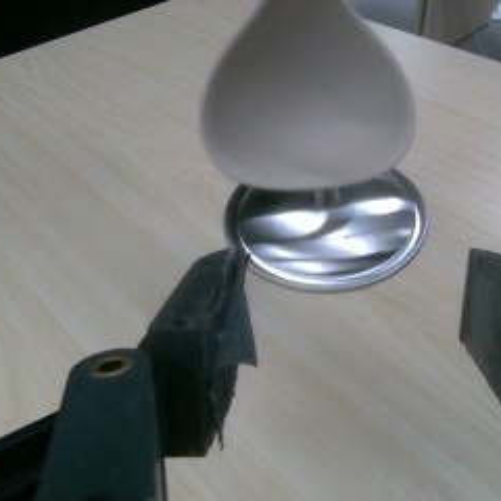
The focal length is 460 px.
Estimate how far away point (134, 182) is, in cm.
36.9
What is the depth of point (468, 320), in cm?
9.9
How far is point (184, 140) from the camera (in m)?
0.406
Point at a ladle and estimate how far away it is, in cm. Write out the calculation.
Pixel: (307, 120)
Opposite edges: (209, 153), (411, 134)
Size in pixels = √((411 − 209)² + (153 − 134)²) = 203 px
True size ≈ 8.2 cm
Depth = focal length × true size / size in pixels = 460 × 8.2 / 203 = 18.6 cm
